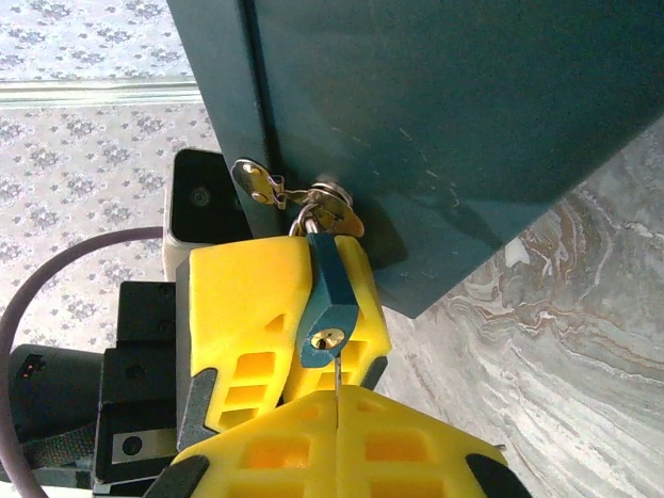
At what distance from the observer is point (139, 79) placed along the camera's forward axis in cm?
77.8

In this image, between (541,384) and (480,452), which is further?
(541,384)

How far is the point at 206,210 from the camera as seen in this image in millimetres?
167

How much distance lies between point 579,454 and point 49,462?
219 millimetres

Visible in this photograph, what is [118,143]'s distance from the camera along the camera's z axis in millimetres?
790

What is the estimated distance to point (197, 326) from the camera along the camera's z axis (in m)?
0.095

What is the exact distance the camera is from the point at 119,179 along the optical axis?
781 mm

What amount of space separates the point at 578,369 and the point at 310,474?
6.18 inches

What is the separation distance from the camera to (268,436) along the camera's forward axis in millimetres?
72

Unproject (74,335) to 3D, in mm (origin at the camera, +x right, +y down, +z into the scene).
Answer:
(-457, 153, 731)

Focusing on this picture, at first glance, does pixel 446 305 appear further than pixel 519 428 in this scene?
Yes

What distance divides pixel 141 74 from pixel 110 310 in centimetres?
43.9

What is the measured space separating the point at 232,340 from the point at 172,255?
8.1cm

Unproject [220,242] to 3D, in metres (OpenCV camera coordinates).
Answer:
(-0.044, -0.003, 0.165)

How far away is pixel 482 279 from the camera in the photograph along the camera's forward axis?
0.251 meters

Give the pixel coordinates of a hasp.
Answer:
(257, 181)

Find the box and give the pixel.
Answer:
[437, 101]

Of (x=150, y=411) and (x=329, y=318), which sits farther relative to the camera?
(x=150, y=411)

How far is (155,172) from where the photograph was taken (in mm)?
790

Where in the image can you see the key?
(338, 370)

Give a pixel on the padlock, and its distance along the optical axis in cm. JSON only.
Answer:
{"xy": [330, 299], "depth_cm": 9.2}
